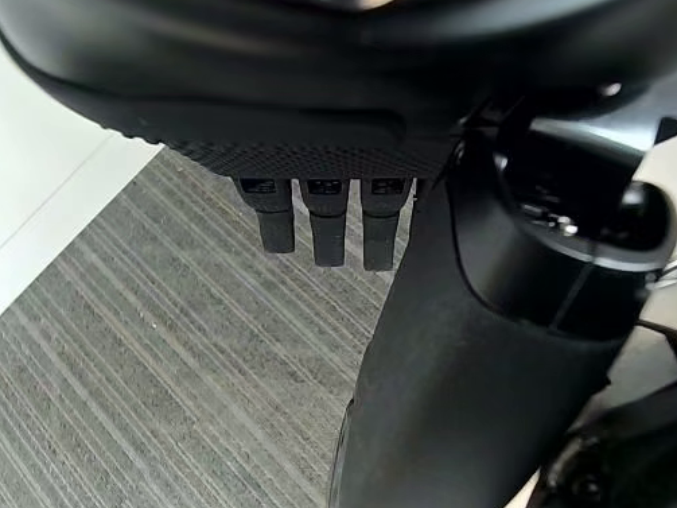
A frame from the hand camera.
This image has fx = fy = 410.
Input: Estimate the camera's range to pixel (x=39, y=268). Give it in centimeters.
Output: 71.8 centimeters
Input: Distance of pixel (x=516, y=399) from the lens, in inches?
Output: 2.4 inches
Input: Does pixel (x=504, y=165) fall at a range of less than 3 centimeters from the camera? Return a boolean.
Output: false
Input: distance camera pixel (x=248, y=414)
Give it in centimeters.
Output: 60.6 centimeters
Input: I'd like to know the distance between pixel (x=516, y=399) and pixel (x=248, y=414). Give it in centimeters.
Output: 60.7 centimeters
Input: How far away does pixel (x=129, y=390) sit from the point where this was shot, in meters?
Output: 0.650 meters
